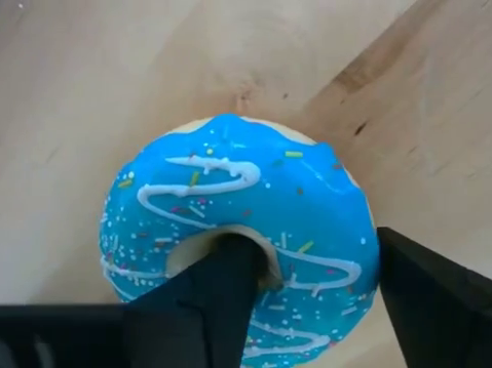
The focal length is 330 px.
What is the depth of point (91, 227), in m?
0.14
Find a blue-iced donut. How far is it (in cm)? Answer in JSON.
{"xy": [256, 214], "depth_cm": 8.6}
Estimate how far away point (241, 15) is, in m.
0.10
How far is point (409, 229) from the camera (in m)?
0.12
